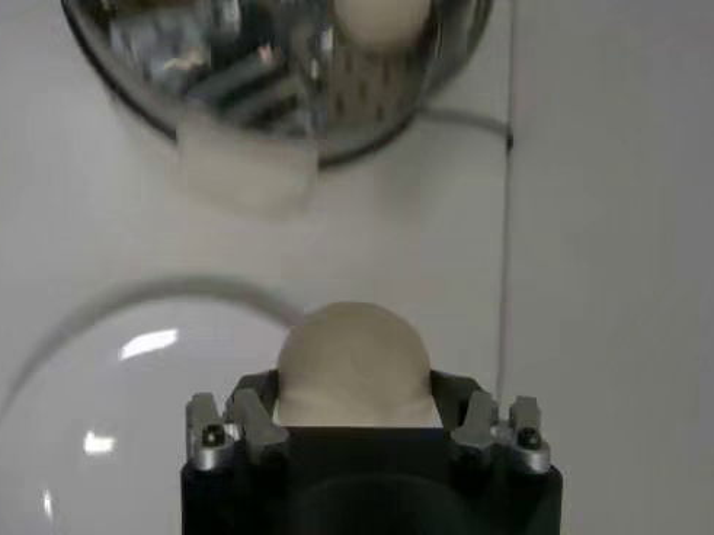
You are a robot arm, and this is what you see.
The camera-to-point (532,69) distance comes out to 22.3 inches.
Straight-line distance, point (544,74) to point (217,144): 16.7 inches.
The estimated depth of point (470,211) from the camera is 21.7 inches.
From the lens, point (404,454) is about 5.9 inches away.
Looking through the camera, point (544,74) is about 21.4 inches away.
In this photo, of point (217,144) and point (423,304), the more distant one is point (423,304).
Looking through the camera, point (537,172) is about 21.7 inches away.
